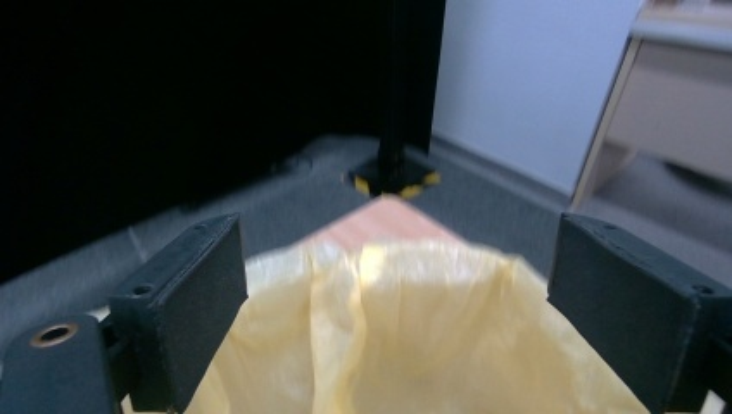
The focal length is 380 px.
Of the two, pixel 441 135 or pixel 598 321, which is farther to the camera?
pixel 441 135

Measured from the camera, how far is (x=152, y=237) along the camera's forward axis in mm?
1396

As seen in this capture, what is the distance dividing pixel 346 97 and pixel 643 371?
1625 millimetres

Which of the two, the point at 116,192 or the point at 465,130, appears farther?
the point at 465,130

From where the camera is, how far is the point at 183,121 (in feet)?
4.082

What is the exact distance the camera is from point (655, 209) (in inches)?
57.61

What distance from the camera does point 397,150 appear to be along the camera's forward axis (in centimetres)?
164.7

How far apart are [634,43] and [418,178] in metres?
0.892

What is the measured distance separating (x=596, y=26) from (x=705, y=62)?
0.301 m

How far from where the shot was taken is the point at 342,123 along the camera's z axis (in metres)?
1.680

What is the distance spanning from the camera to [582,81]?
1254 mm

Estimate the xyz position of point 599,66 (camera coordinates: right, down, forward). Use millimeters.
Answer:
(759, -455, 1195)

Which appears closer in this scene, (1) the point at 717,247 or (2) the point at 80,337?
(2) the point at 80,337

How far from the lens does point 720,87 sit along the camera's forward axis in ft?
3.319

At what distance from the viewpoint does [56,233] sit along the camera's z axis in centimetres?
117.7

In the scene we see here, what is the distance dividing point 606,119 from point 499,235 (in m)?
0.533

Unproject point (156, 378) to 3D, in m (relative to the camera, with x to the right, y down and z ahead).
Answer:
(-0.037, 0.031, 0.067)
